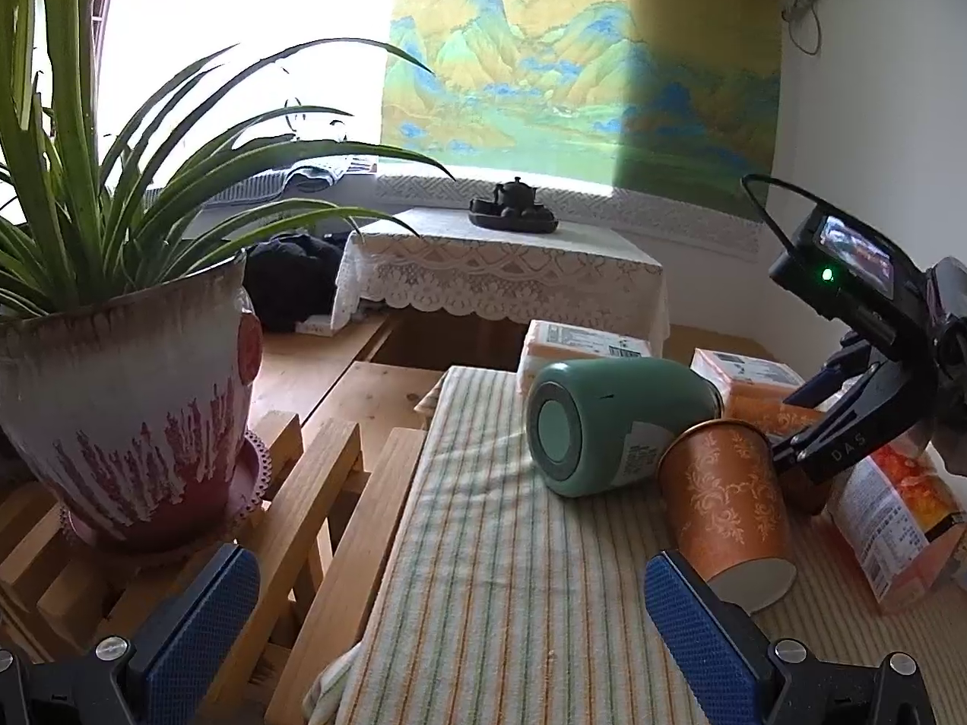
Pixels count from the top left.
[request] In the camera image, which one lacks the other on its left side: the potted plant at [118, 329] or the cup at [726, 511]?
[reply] The potted plant.
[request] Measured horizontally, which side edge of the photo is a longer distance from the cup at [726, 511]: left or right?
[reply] Left.
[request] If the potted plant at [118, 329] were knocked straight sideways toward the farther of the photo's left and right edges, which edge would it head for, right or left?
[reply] Right.
